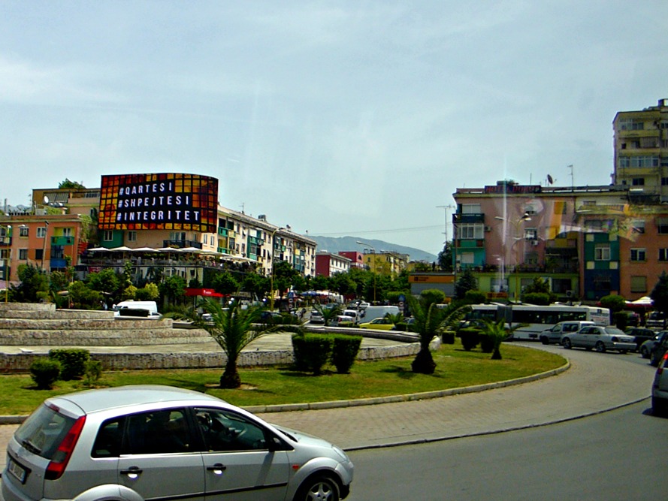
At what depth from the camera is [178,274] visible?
72.2m

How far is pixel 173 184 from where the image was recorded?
247 feet

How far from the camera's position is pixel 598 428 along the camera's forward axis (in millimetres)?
12112

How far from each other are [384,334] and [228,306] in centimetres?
1556

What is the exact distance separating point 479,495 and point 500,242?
206ft

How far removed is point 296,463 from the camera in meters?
6.43

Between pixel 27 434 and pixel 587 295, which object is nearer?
pixel 27 434

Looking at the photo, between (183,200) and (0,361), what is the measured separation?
61678mm

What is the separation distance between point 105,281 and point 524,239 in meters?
42.7

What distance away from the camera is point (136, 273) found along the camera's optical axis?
71698 mm

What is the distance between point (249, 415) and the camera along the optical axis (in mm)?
6516

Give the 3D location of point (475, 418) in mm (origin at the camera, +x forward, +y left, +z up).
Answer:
(12710, -2824, -3365)

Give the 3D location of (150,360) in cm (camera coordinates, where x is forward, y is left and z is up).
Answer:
(1594, 458, -274)

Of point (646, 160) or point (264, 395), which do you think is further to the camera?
point (646, 160)

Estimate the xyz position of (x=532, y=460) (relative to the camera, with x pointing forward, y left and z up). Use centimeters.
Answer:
(935, -292, -309)

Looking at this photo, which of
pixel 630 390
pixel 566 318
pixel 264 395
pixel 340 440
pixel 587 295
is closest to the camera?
pixel 340 440

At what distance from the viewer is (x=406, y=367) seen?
19.2 meters

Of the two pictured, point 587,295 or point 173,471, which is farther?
point 587,295

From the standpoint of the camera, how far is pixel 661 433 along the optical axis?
11689mm

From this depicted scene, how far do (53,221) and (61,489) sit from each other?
78.7 meters

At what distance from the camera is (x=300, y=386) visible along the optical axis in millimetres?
14874

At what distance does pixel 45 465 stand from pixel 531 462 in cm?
664

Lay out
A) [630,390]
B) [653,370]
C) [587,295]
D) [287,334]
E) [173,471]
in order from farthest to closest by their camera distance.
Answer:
[587,295] > [287,334] > [653,370] > [630,390] > [173,471]
